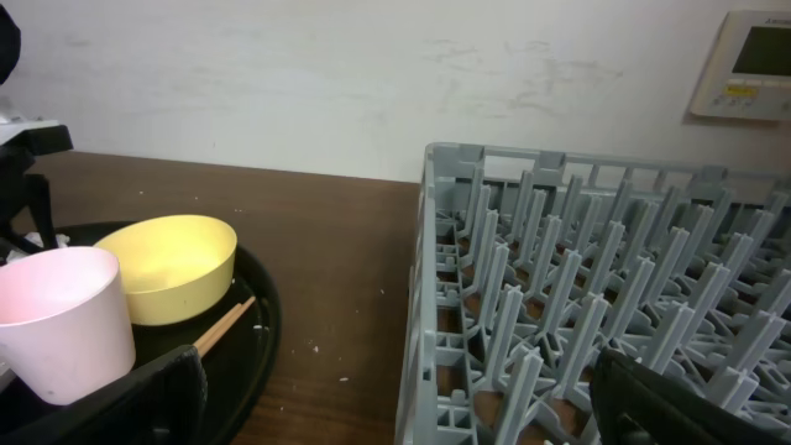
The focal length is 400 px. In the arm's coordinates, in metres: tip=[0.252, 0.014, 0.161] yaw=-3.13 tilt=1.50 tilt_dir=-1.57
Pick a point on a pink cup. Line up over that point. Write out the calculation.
Pink cup: at (67, 344)
Spot straight below the gripper: below the picture
Gap right in the picture ≈ -0.183 m
Gap up in the picture ≈ 0.101 m
Picture right, in the arm's axes = (cos(yaw), sin(yaw)) = (cos(-3.13), sin(-3.13)) = (-1.000, -0.012)
Picture up, in the arm's axes = (-sin(yaw), cos(yaw)) = (0.012, -1.000)
Move = gap right × picture right + gap up × picture up = -0.183 × (-1.000, -0.012) + 0.101 × (0.012, -1.000) = (0.184, -0.099) m
Goal = tip + move = (0.252, 0.014) + (0.184, -0.099) = (0.436, -0.085) m
Distance to move = √(0.184² + (-0.099)²) = 0.209 m
Lined up to begin with (within 0.02 m)? 0.209 ≥ 0.02, so no
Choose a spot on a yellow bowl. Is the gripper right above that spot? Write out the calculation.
Yellow bowl: at (174, 251)
Spot straight below the gripper: below the picture
Gap right in the picture ≈ -0.209 m
Gap up in the picture ≈ 0.265 m
Picture right, in the arm's axes = (cos(yaw), sin(yaw)) = (cos(-3.13), sin(-3.13)) = (-1.000, -0.012)
Picture up, in the arm's axes = (-sin(yaw), cos(yaw)) = (0.012, -1.000)
Move = gap right × picture right + gap up × picture up = -0.209 × (-1.000, -0.012) + 0.265 × (0.012, -1.000) = (0.212, -0.262) m
Goal = tip + move = (0.252, 0.014) + (0.212, -0.262) = (0.464, -0.248) m
Distance to move = √(0.212² + (-0.262)²) = 0.337 m
Lined up (within 0.02 m)? 0.337 ≥ 0.02, so no
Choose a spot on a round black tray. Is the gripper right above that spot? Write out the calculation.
Round black tray: at (240, 359)
Spot straight below the gripper: below the picture
Gap right in the picture ≈ -0.107 m
Gap up in the picture ≈ 0.150 m
Picture right, in the arm's axes = (cos(yaw), sin(yaw)) = (cos(-3.13), sin(-3.13)) = (-1.000, -0.012)
Picture up, in the arm's axes = (-sin(yaw), cos(yaw)) = (0.012, -1.000)
Move = gap right × picture right + gap up × picture up = -0.107 × (-1.000, -0.012) + 0.150 × (0.012, -1.000) = (0.109, -0.149) m
Goal = tip + move = (0.252, 0.014) + (0.109, -0.149) = (0.361, -0.135) m
Distance to move = √(0.109² + (-0.149)²) = 0.185 m
Lined up (within 0.02 m)? 0.185 ≥ 0.02, so no
